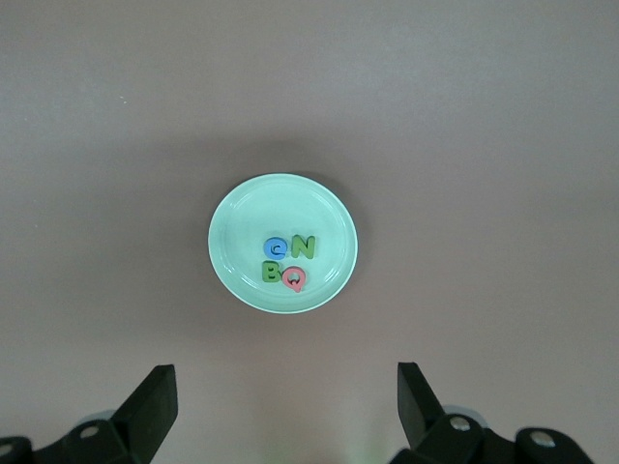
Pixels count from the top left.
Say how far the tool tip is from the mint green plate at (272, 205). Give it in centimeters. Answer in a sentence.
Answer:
I estimate 35.4 centimetres.
